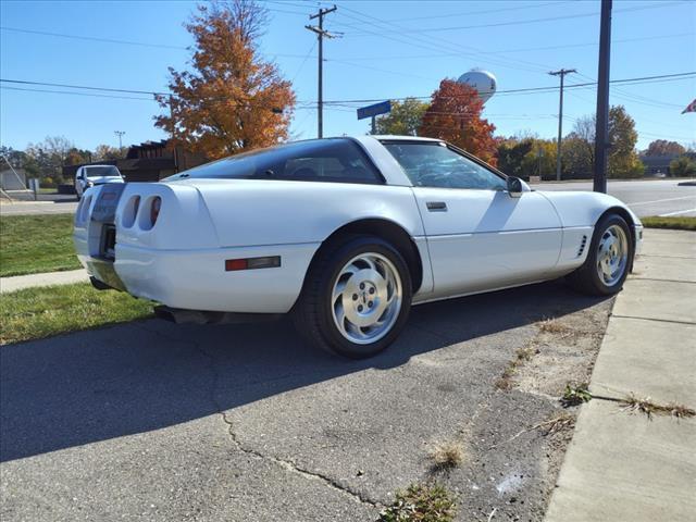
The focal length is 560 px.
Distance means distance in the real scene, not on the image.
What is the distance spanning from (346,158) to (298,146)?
0.37 m

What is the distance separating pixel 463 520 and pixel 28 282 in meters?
6.50

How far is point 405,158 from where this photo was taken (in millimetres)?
3859

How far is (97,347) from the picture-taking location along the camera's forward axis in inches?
157

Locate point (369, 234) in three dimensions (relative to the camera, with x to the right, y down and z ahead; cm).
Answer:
(13, -17, 348)

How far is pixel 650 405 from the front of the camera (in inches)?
103

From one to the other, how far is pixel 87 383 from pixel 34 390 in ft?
0.95

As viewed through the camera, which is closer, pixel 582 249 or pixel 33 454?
pixel 33 454

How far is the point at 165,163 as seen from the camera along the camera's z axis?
136 ft

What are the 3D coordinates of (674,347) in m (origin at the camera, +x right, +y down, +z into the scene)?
(1.99, 0.53, 3.41)

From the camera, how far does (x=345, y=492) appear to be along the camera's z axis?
79.7 inches

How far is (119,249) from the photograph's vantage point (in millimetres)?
3104

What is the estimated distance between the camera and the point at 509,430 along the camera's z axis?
244cm

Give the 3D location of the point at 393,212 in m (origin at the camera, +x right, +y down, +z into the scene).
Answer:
(0.28, -0.30, 3.47)

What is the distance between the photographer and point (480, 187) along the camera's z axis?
4121mm

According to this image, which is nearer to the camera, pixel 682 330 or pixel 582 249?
pixel 682 330

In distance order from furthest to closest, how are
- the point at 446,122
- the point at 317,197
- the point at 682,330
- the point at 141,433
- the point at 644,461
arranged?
the point at 446,122 > the point at 682,330 > the point at 317,197 > the point at 141,433 > the point at 644,461

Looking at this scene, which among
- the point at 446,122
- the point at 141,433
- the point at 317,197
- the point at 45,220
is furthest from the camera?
the point at 446,122

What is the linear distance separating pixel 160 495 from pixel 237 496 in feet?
0.96

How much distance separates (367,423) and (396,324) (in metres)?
1.05

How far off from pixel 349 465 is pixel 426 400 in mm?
708

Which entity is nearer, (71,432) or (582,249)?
(71,432)

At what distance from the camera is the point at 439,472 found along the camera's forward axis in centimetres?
212
